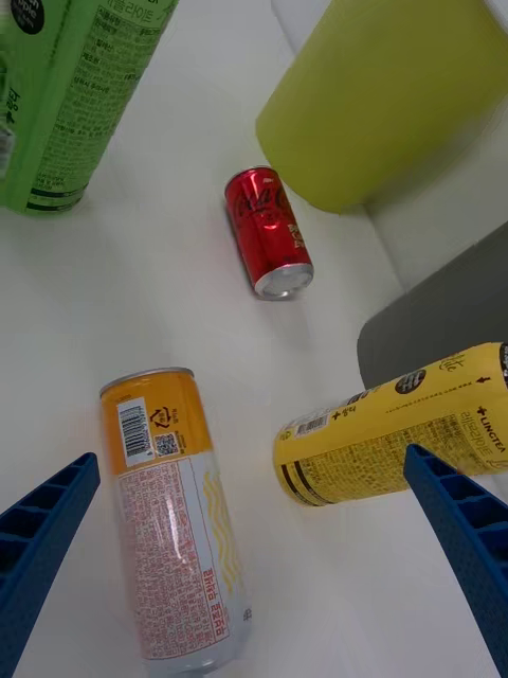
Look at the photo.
Prompt: How wide is the can at (274, 252) from the gripper's point of view?
A. 22.8 cm
B. 10.9 cm
C. 5.2 cm
Response: C

Prompt: Find the distance between the can at (274, 252) and the camera.
A. 33.1 cm
B. 15.8 cm
Response: A

